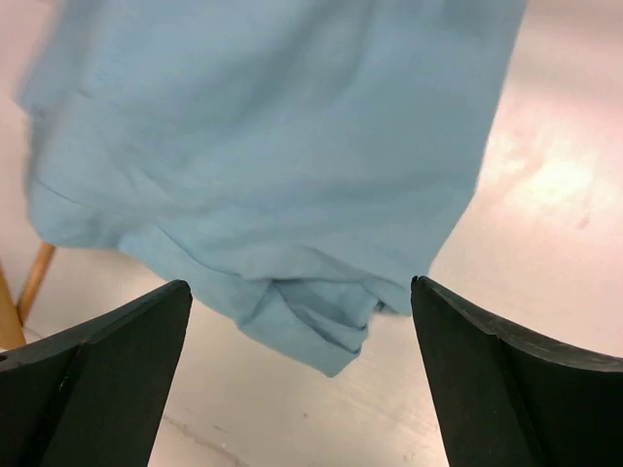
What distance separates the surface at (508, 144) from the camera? about 27.8 cm
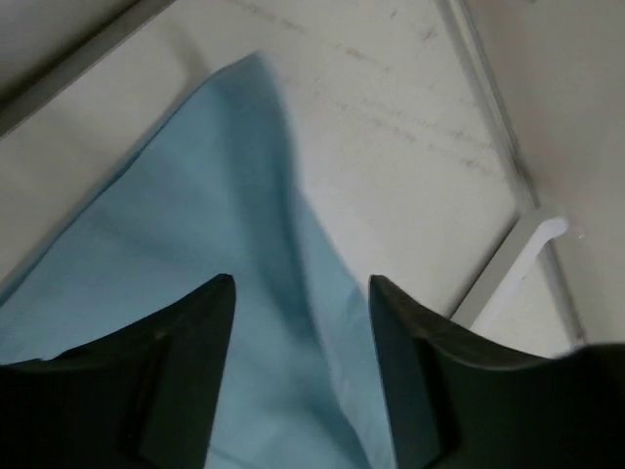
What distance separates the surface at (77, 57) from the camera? about 16.4 cm
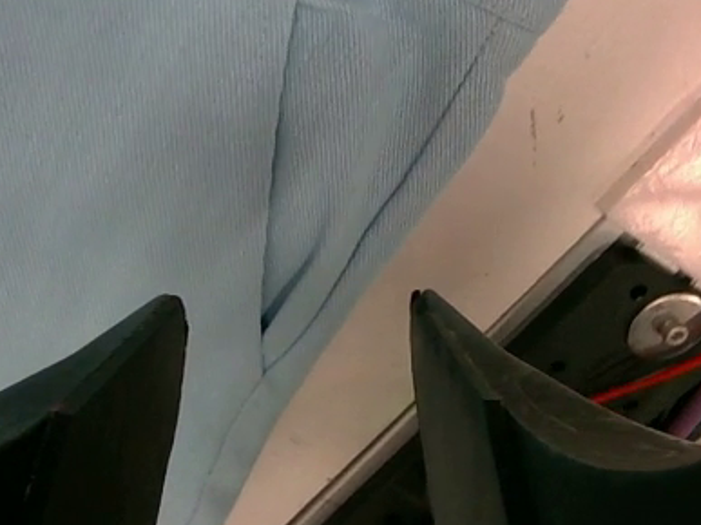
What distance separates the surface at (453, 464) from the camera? about 9.5 cm
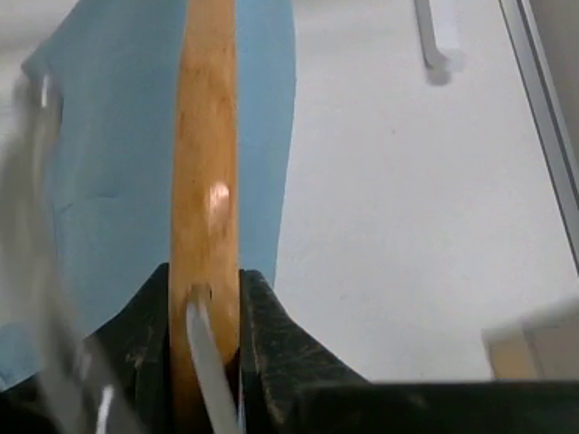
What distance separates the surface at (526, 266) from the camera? about 64.0 cm
